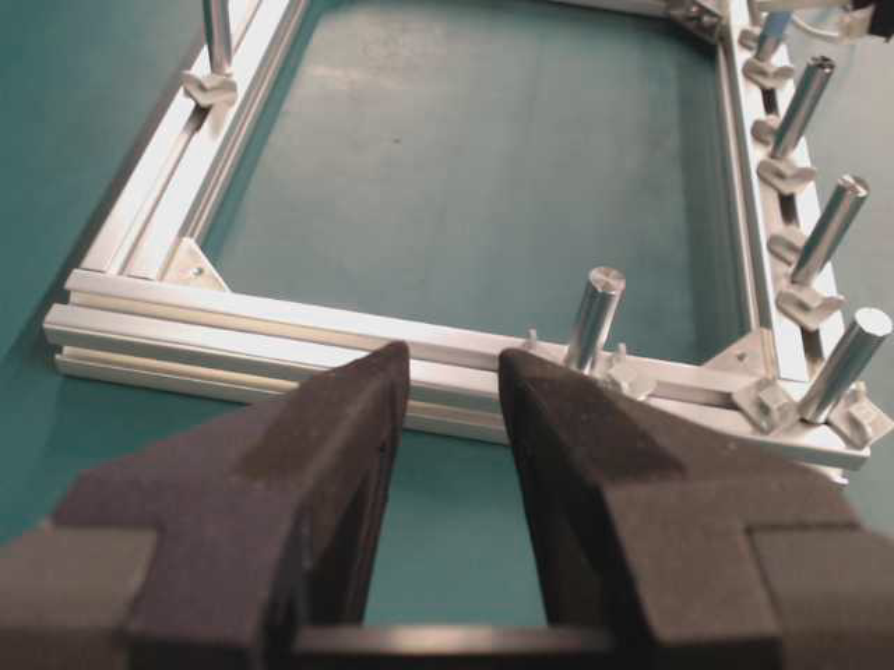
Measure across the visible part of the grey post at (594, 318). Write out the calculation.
Physical span ≈ 1.2 cm
Endpoints: (577, 313), (610, 324)
Span in the image = √((610 - 577)² + (324 - 313)²) = 35 px
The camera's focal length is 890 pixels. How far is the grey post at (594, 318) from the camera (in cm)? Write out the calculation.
Depth = focal length × physical span / span in the image = 890 × 1.2 / 35 = 30.5 cm
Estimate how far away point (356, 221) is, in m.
0.410
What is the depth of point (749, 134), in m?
0.434
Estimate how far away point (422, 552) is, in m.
0.305
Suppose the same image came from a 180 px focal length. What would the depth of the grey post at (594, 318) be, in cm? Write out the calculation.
Depth = focal length × physical span / span in the image = 180 × 1.2 / 35 = 6.2 cm
